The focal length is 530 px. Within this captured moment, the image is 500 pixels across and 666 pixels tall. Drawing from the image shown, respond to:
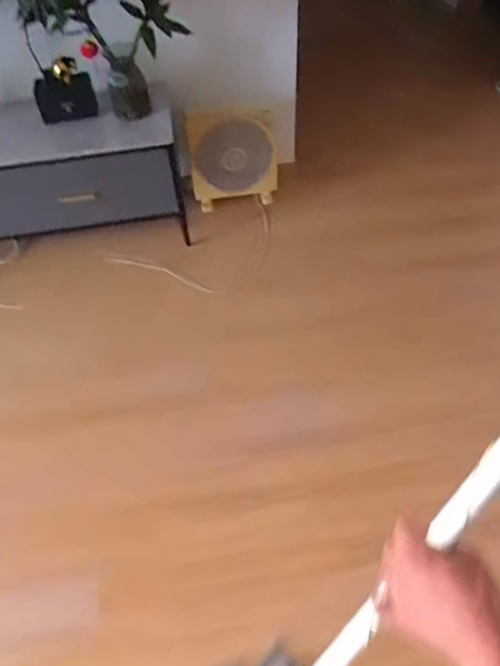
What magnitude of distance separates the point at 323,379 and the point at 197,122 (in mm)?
879

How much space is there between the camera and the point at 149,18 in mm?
1293

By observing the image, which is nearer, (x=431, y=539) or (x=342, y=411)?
(x=431, y=539)

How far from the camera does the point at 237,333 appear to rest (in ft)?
5.350

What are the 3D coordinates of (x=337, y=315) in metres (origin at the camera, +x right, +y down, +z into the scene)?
(0.269, -0.054, 1.640)

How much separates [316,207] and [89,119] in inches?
28.29

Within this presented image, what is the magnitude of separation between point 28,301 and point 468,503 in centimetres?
152.6

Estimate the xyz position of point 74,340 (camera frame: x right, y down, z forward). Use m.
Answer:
(-0.544, 0.022, 1.651)

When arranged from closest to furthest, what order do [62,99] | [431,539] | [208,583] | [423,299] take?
[431,539] → [208,583] → [62,99] → [423,299]

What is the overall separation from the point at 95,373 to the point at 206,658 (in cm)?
84.1

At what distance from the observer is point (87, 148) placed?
62.73 inches

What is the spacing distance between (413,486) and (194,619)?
62.1 centimetres

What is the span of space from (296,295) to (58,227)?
0.765 m

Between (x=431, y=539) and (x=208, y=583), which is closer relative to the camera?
(x=431, y=539)

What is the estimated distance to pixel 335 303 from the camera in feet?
5.368

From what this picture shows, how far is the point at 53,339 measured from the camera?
1.647m

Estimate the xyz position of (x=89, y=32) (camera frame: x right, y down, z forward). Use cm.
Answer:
(-40.4, -75.5, 133.8)

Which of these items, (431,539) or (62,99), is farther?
(62,99)

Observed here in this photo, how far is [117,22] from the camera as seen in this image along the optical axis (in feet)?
4.352

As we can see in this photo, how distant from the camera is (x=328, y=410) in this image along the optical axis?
5.355 ft

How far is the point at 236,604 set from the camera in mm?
1224

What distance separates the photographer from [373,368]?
1629mm

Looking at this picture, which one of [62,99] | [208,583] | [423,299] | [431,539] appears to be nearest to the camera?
[431,539]
